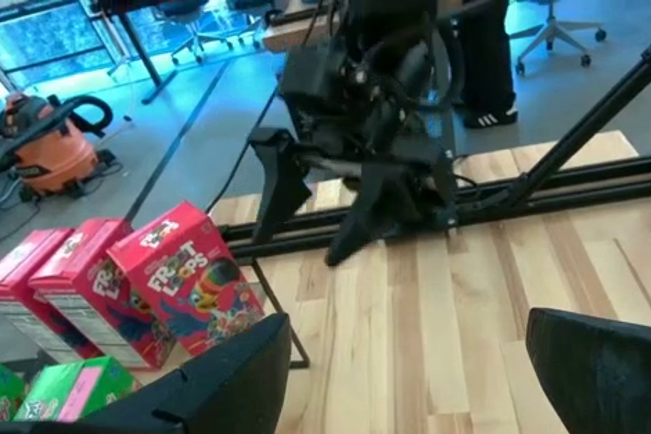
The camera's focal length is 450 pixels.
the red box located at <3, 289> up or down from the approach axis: down
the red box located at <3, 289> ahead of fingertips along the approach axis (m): 0.205
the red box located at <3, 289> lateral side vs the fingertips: left
